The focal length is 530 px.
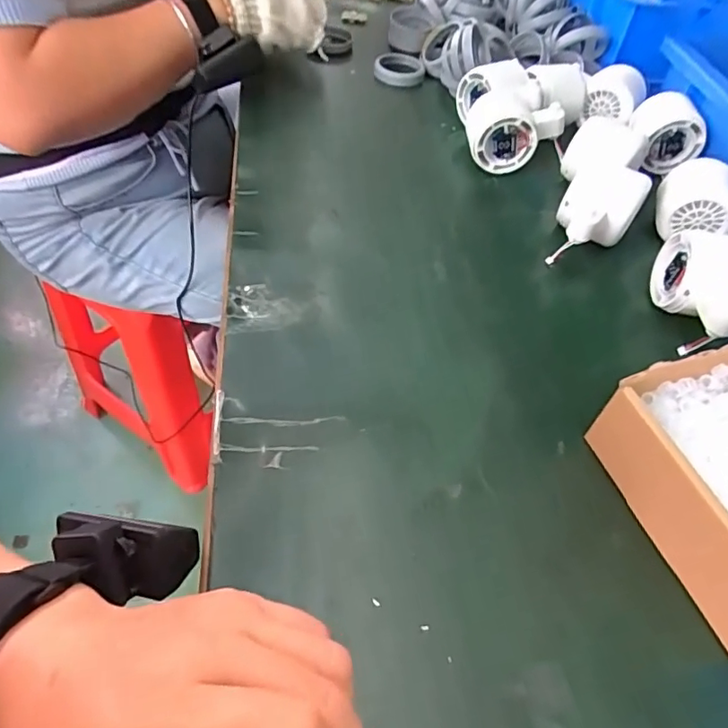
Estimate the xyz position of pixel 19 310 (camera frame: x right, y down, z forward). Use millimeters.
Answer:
(-875, -135, 1341)

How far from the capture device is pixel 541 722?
0.746 ft

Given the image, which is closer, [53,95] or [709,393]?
[709,393]

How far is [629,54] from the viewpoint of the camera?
0.561 meters

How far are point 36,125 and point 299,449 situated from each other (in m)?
0.376

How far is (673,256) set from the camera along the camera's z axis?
15.02 inches

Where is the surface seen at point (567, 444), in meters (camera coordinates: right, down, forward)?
(0.121, 0.048, 0.315)

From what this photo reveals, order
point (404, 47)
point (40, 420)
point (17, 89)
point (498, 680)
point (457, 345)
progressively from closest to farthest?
point (498, 680)
point (457, 345)
point (17, 89)
point (404, 47)
point (40, 420)

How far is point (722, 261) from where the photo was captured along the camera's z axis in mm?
356

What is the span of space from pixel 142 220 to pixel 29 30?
0.243 meters

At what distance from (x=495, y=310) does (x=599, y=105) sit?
0.947 feet

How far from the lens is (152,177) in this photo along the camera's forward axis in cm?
63.8

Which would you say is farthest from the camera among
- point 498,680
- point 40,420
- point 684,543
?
point 40,420

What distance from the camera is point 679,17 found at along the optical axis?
1.757 feet

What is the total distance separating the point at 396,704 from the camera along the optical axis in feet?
0.738

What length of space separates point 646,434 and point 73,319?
3.656 feet

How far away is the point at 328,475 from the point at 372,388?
0.067 m

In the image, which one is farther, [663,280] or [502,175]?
[502,175]

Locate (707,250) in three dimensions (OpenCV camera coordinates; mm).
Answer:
(235, -77, 361)

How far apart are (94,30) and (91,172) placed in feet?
0.616

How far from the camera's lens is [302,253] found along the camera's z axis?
39.8 centimetres

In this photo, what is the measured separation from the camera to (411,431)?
1.027 ft

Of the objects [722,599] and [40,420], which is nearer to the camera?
[722,599]
